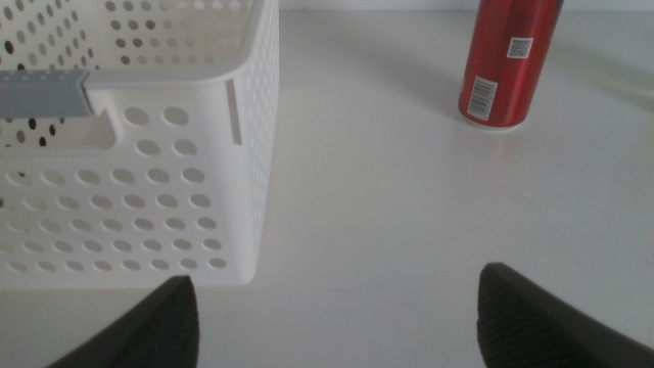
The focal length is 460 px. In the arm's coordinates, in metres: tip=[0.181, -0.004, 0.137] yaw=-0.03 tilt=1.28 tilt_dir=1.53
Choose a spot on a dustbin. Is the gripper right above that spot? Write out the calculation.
Dustbin: pixel (134, 143)
Where the gripper would land: below the image
Error right in the image ≈ -0.087 m
Error up in the image ≈ 0.098 m
Image right, in the arm's axes = (cos(yaw), sin(yaw)) = (cos(-0.03), sin(-0.03)) = (1.000, -0.030)
Image up, in the arm's axes = (-sin(yaw), cos(yaw)) = (0.030, 1.000)
Move = error right × image right + error up × image up = -0.087 × (1.000, -0.030) + 0.098 × (0.030, 1.000) = (-0.084, 0.101) m
Target = tip + move = (0.181, -0.004) + (-0.084, 0.101) = (0.097, 0.097) m
Distance to move = √((-0.084)² + 0.101²) = 0.131 m
Lined up (within 0.02 m)? 0.131 ≥ 0.02, so no
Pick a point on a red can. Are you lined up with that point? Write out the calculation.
Red can: pixel (507, 61)
Where the gripper would land: below the image
Error right in the image ≈ 0.128 m
Error up in the image ≈ 0.235 m
Image right, in the arm's axes = (cos(yaw), sin(yaw)) = (cos(-0.03), sin(-0.03)) = (1.000, -0.030)
Image up, in the arm's axes = (-sin(yaw), cos(yaw)) = (0.030, 1.000)
Move = error right × image right + error up × image up = 0.128 × (1.000, -0.030) + 0.235 × (0.030, 1.000) = (0.135, 0.231) m
Target = tip + move = (0.181, -0.004) + (0.135, 0.231) = (0.316, 0.227) m
Distance to move = √(0.135² + 0.231²) = 0.268 m
Lined up (within 0.02 m)? 0.268 ≥ 0.02, so no
